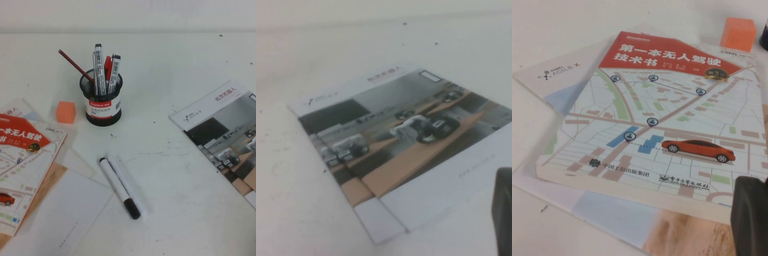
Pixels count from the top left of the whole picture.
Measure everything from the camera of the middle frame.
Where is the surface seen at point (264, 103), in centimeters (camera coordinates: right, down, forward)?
(-18.1, -3.8, 49.7)

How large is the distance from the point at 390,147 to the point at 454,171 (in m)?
0.082

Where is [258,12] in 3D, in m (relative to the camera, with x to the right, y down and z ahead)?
(-0.288, -0.265, 0.757)

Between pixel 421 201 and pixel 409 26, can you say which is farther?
pixel 409 26

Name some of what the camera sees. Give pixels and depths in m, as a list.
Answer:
- robot brochure (405, 144): 0.376 m

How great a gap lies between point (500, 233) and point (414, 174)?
22.8 centimetres

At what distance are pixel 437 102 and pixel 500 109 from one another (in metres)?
0.083

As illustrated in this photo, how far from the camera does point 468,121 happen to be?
40.0 centimetres

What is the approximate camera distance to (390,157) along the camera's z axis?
36.0 centimetres

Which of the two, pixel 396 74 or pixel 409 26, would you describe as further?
pixel 409 26

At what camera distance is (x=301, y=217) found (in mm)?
306

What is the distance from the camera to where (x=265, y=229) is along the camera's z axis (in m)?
0.300

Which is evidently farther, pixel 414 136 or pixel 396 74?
pixel 396 74

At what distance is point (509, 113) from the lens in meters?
0.406

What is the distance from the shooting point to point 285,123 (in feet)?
1.458

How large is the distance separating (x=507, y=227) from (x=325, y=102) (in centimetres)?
40.7

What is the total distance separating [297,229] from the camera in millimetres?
295

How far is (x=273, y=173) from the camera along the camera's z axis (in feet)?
1.189
